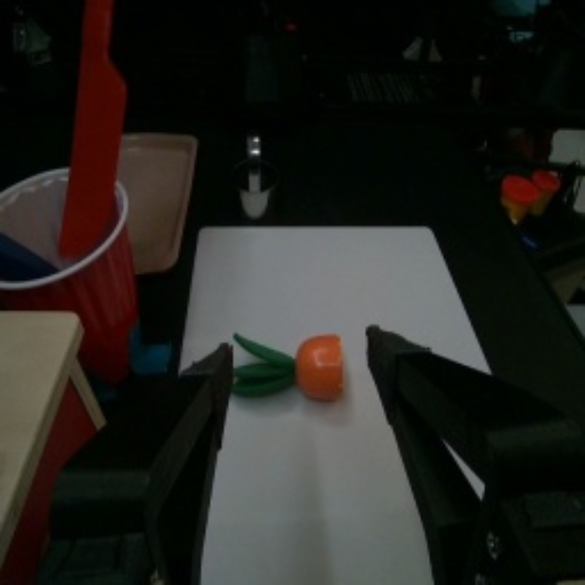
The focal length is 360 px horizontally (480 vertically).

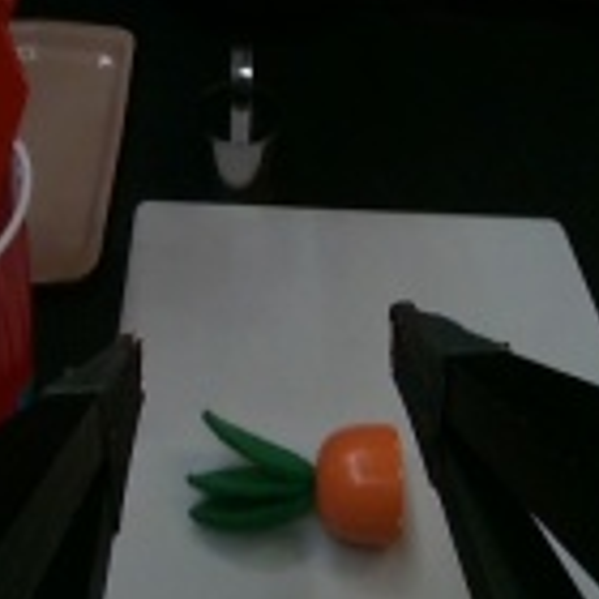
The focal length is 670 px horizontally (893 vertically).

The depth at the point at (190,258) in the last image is 0.40 m.
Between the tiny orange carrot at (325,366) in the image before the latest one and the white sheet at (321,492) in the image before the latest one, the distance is 0.07 m.
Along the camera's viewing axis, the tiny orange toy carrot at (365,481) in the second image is 0.29 m out.
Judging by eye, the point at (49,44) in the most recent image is 0.51 m from the camera.
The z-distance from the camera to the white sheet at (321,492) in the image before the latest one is 0.25 m.
